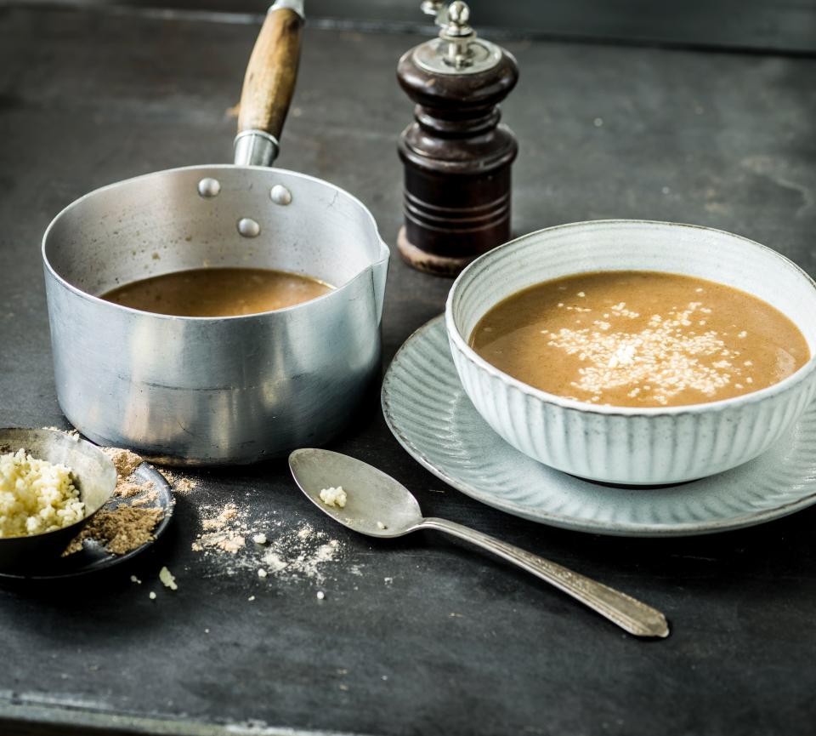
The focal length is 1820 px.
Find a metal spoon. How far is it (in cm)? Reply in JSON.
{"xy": [406, 517], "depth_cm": 77.2}
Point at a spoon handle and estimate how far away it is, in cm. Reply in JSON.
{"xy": [566, 581], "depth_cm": 73.0}
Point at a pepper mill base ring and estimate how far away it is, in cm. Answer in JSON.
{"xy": [430, 258], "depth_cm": 99.0}
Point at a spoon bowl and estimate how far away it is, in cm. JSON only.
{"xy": [359, 490], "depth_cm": 78.9}
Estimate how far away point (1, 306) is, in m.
0.956
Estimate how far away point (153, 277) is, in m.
0.923
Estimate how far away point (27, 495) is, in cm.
74.5
